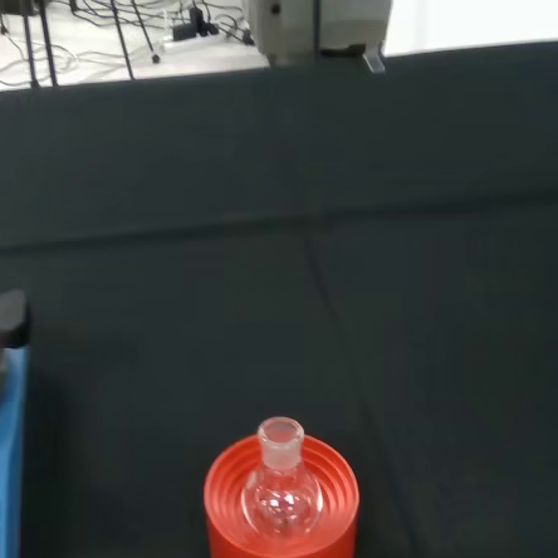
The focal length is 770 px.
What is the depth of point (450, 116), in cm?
89.9
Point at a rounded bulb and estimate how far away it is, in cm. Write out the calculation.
Position in the image: (280, 499)
Opposite edges: (254, 471), (320, 488)
Size in the image = √((320 − 254)² + (488 − 471)²) = 68 px
Actual size ≈ 4.2 cm
Distance = focal length × actual size ÷ size in the image = 770 × 4.2 ÷ 68 = 47.6 cm
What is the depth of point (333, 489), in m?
0.482
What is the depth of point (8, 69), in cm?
263.5
